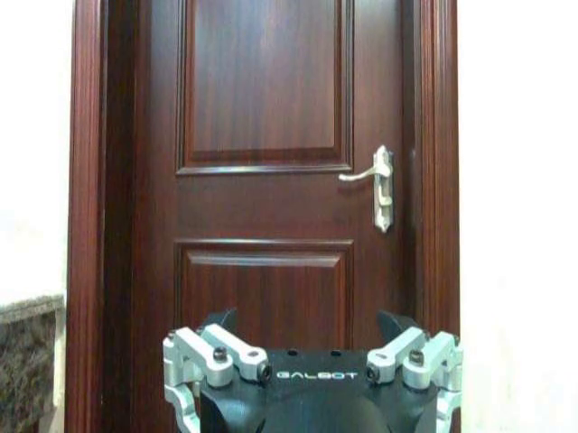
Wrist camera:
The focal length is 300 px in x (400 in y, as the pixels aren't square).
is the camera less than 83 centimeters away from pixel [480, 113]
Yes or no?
Yes.

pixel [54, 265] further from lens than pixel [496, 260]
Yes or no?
Yes.

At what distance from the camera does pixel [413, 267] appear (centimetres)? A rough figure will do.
60 centimeters.

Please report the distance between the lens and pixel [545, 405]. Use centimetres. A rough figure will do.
54 centimeters.

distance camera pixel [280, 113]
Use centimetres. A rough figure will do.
71 centimeters.

